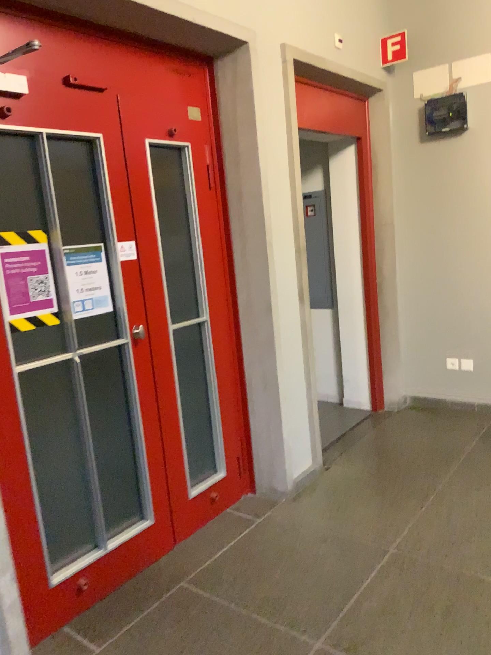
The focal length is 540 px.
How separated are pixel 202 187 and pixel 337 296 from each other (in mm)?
1920

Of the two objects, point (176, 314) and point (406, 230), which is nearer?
point (176, 314)

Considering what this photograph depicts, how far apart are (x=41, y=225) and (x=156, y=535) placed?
7.06ft

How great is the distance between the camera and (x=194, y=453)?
2918 millimetres

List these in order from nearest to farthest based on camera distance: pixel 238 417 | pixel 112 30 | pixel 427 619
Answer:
pixel 427 619 → pixel 112 30 → pixel 238 417

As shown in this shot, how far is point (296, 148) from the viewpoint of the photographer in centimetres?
408

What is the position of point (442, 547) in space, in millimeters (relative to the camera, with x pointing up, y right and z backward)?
(-1035, 902, -2465)

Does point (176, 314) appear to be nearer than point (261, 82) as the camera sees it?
No

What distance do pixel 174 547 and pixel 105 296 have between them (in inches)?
49.9

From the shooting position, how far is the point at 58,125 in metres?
2.07

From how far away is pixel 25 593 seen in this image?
6.65 ft

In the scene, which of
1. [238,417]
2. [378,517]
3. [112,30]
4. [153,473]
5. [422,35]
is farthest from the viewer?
[422,35]

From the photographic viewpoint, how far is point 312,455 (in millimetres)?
3293

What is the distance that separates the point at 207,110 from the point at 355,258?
1839 millimetres

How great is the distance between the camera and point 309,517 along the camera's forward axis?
2.83m

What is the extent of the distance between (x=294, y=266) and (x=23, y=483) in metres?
1.79

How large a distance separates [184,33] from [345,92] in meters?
1.52

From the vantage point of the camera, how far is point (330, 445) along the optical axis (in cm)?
374

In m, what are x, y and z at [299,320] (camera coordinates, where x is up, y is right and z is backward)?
(0.00, 0.32, -3.13)

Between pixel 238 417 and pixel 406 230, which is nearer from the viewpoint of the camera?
pixel 238 417

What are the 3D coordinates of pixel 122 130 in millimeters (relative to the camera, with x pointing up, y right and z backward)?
(828, -531, -2361)

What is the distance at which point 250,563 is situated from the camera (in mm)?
2477

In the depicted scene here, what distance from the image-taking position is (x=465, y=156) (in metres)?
3.83
